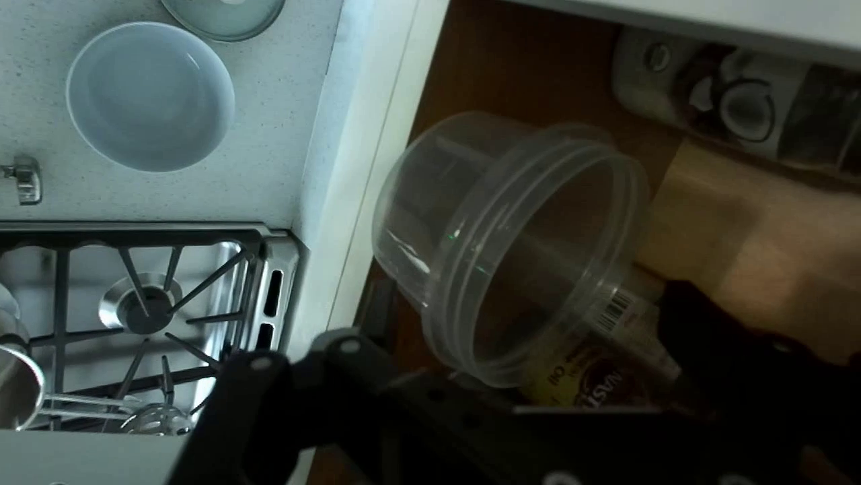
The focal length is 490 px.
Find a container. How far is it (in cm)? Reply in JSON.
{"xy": [512, 201], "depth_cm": 17.8}
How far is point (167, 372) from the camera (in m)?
0.781
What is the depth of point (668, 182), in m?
0.409
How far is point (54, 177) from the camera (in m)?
0.607
